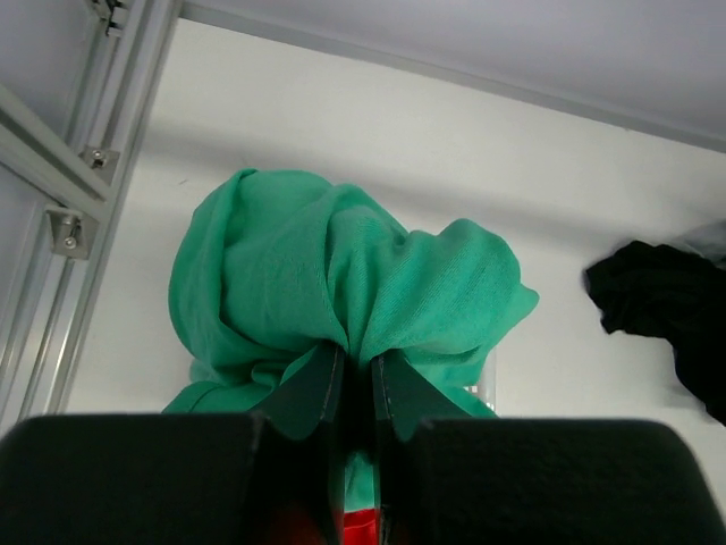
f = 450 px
Question: Which is closer to where the photo was taken from, the surface at (x=537, y=38) or the surface at (x=13, y=417)?
[A] the surface at (x=537, y=38)
[B] the surface at (x=13, y=417)
Answer: B

Question: How much distance separates the camera from the surface at (x=589, y=95)?
[A] 35.5 cm
[B] 19.7 cm
[C] 64.0 cm
[D] 10.9 cm
Answer: C

Question: How much distance separates the camera from the surface at (x=449, y=183)?
[A] 58.3 cm
[B] 26.6 cm
[C] 12.2 cm
Answer: A

Question: Could you estimate how far the surface at (x=185, y=355) is from the camera?
[A] 48.6 cm
[B] 93.4 cm
Answer: A

Question: Looking at this photo, what's the depth of the surface at (x=143, y=24)?
[A] 50.8 cm
[B] 30.6 cm
Answer: A

Question: Tell me the distance from the viewpoint to the surface at (x=648, y=403).
[A] 41.6 cm
[B] 29.3 cm
[C] 58.9 cm
Answer: C

Question: I'd like to know the distance between the surface at (x=185, y=355) and the surface at (x=143, y=24).
[A] 38.3 cm
[B] 78.5 cm
[C] 18.7 cm
[D] 160.8 cm
Answer: A

Question: What distance is there between the surface at (x=449, y=183) and the surface at (x=13, y=417)?
[A] 321.5 cm
[B] 98.5 cm
[C] 54.5 cm
[D] 177.9 cm
Answer: C

